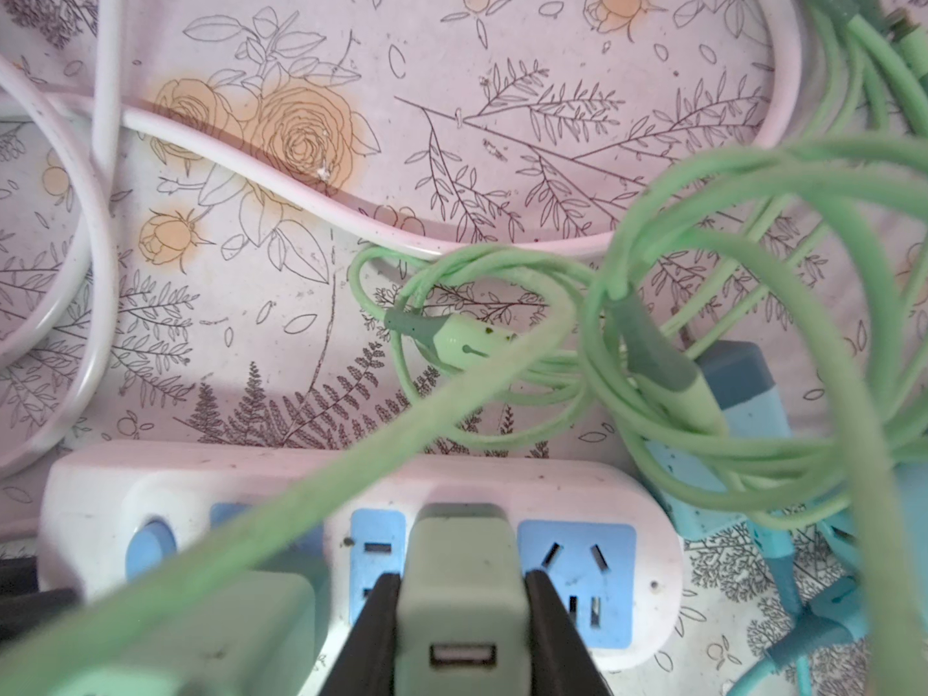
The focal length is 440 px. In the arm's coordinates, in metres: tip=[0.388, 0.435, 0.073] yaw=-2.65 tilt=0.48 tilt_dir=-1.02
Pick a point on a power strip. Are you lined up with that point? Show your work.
Power strip: pixel (137, 500)
Spot straight below the gripper: (467, 602)
Offset right in the image ≈ -0.099 m
Offset up in the image ≈ 0.011 m
Image right, in the arm's axes = (cos(yaw), sin(yaw)) = (cos(-2.65), sin(-2.65)) = (-0.882, -0.472)
Image up, in the arm's axes = (-sin(yaw), cos(yaw)) = (0.472, -0.882)
Move = offset right × image right + offset up × image up = -0.099 × (-0.882, -0.472) + 0.011 × (0.472, -0.882) = (0.093, 0.037) m
Goal = tip + move = (0.388, 0.435) + (0.093, 0.037) = (0.481, 0.472) m
Distance to move = √(0.093² + 0.037²) = 0.100 m
Lined up (within 0.02 m)? 0.100 ≥ 0.02, so no
